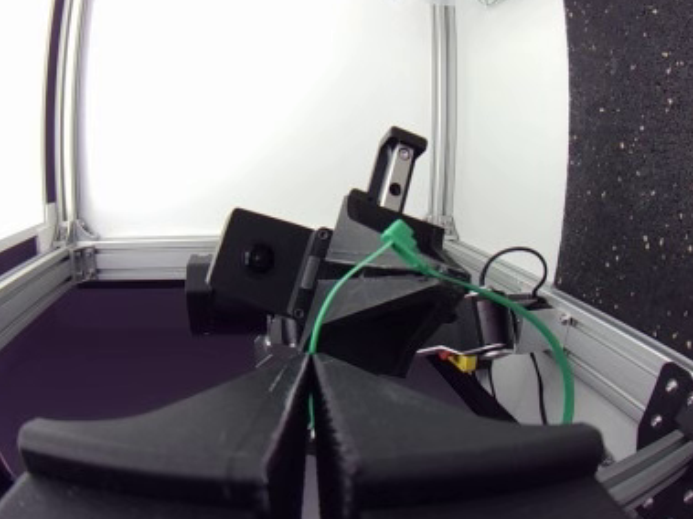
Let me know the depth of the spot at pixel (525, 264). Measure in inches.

approx. 23 in

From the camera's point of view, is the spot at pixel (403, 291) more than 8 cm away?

yes

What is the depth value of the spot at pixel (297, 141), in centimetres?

approx. 77 cm

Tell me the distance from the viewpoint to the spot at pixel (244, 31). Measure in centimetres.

approx. 70 cm

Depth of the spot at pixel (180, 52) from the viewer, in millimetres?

approx. 676 mm

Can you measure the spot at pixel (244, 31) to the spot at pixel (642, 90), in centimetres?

approx. 68 cm

